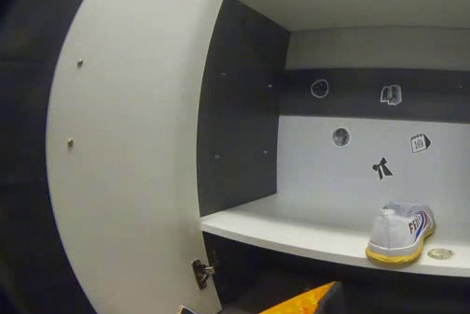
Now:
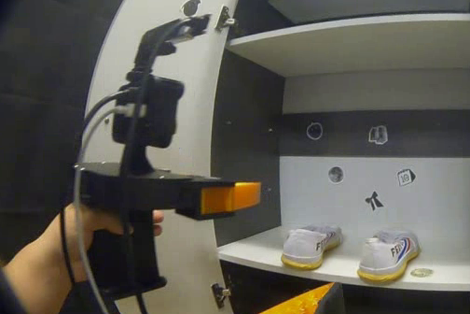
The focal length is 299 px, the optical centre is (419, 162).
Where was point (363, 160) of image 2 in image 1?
[372, 122]
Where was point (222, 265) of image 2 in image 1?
[205, 239]
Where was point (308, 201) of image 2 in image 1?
[308, 166]
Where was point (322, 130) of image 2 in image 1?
[328, 88]
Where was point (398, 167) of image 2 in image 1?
[412, 132]
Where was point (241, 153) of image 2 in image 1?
[236, 110]
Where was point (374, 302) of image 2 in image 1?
[382, 288]
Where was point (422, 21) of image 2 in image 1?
out of view
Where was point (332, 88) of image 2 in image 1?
[343, 43]
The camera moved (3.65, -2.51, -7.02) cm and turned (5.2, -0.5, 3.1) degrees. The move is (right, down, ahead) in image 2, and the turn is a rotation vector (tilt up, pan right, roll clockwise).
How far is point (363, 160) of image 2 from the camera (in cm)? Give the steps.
Match in image 1: (372, 122)
Lens distortion: too large to triangulate
Depth ~ 69.3 cm
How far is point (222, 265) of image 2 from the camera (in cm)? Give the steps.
Match in image 1: (205, 239)
Lens distortion: too large to triangulate
Depth ~ 44.5 cm
